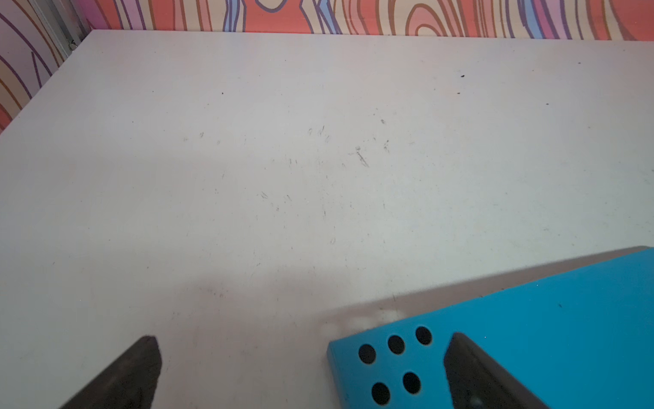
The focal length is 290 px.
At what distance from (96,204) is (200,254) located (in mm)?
88

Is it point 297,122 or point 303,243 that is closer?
point 303,243

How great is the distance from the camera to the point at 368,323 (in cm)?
16.6

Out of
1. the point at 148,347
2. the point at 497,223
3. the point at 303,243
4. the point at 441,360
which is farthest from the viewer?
the point at 497,223

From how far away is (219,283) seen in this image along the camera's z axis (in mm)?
167

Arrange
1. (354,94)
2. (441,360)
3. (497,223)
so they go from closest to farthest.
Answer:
(441,360) → (497,223) → (354,94)

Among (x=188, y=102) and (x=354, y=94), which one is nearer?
(x=188, y=102)

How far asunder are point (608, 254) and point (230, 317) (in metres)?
0.243

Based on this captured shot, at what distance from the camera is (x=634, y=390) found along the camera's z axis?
151mm

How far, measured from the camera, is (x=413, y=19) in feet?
1.304

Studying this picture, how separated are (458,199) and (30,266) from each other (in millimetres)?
286

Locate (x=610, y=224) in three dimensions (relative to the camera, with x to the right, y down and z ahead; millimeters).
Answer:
(196, 12, 225)

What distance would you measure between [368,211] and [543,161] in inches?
6.37

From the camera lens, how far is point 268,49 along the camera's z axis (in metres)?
0.326

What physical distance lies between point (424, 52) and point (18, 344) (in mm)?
424

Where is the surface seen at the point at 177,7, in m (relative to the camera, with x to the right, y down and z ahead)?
(-0.198, -0.243, 0.349)

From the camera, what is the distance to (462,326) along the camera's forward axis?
0.504 ft

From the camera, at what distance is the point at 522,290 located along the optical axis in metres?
0.169

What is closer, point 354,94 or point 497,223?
point 497,223

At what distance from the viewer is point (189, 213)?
0.191 m

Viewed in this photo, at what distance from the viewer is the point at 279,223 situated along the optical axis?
0.640ft

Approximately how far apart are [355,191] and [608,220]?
0.179 meters

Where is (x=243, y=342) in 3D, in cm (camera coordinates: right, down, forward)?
(-4.5, 6.8, 15.1)
